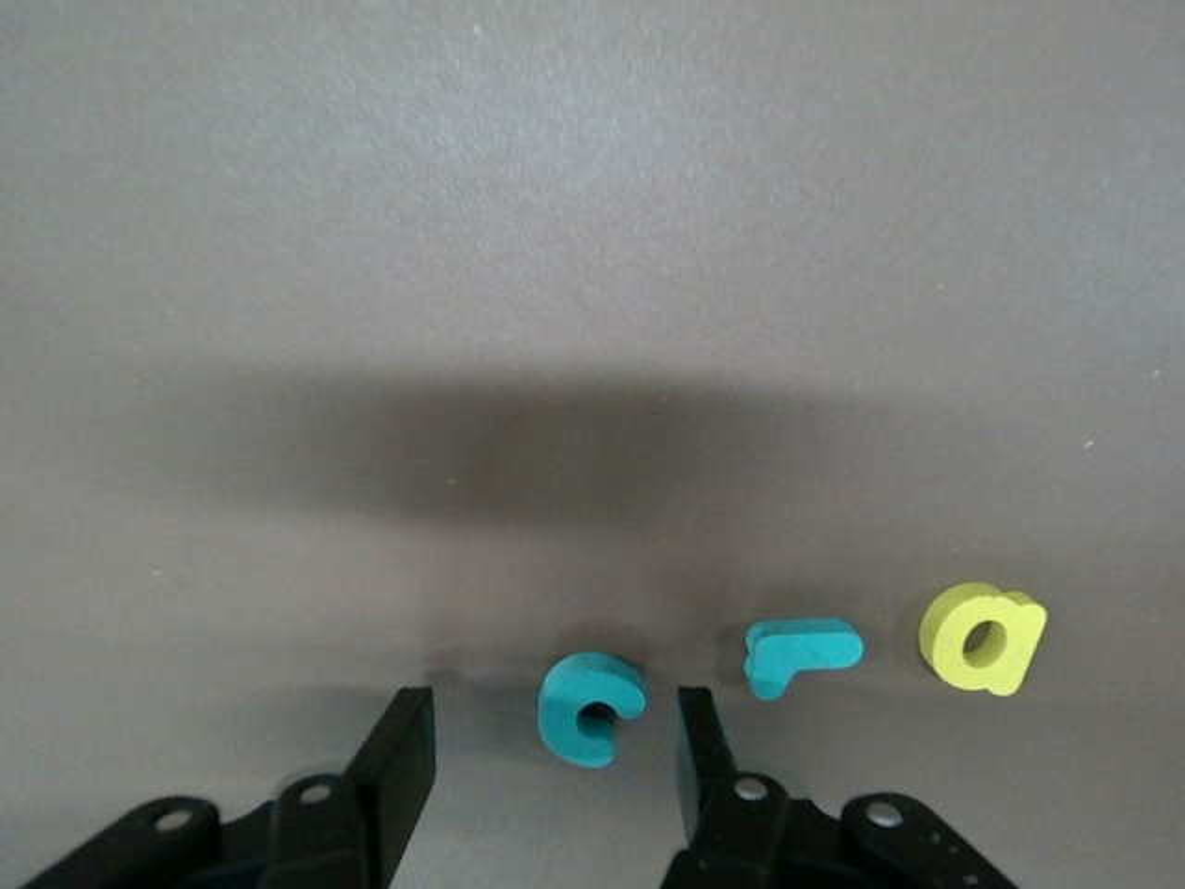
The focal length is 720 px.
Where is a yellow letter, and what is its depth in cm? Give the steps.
Pixel: (1013, 619)
Endpoints: (925, 618), (1032, 654)
Apparent size = sqrt((1032 - 925)^2 + (654 - 618)^2) = 113 px
Physical size ≈ 2.7 cm
Distance from the camera = focal length * physical size / apparent size = 720 * 2.7 / 113 = 17.2 cm
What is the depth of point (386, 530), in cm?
15.4
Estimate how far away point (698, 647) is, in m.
0.17
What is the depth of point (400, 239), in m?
0.14
